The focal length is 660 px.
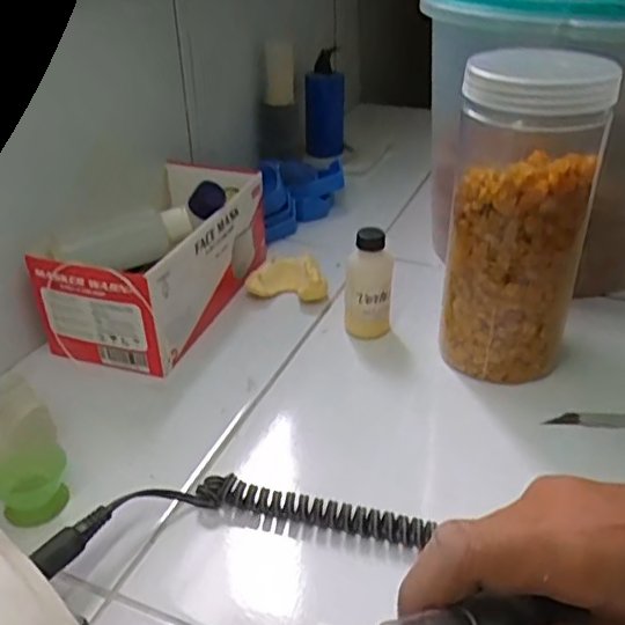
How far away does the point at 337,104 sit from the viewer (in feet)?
2.732

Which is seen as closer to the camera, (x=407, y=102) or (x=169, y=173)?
(x=169, y=173)

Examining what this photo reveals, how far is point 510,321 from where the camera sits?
0.443 metres

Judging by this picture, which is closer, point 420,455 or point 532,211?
point 532,211

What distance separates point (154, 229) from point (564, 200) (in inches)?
11.43

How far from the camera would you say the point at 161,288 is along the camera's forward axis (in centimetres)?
45.9

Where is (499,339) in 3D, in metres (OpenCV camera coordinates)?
(0.128, 0.019, 0.452)

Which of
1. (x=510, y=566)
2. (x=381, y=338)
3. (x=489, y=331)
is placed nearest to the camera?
(x=510, y=566)

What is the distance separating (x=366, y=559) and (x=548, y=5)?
1.236 feet

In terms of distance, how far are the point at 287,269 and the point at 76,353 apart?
0.189 metres

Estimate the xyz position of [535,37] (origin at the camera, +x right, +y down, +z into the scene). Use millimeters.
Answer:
(149, -184, 441)

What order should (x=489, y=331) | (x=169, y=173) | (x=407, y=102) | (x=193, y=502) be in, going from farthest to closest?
(x=407, y=102), (x=169, y=173), (x=489, y=331), (x=193, y=502)

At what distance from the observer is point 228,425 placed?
1.732 ft

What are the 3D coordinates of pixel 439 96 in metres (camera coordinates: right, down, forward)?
(0.109, -0.185, 0.567)

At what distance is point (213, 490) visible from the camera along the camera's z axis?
0.379 m

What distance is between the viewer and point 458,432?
1.641 feet

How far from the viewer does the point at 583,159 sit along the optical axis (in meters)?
0.398

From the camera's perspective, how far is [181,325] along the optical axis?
1.608ft

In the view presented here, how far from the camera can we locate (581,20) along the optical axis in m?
0.432

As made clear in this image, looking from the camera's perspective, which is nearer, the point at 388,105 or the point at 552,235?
the point at 552,235

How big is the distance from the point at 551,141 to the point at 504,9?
10.9cm

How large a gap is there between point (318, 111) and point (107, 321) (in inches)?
19.35

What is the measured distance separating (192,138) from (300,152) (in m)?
0.228
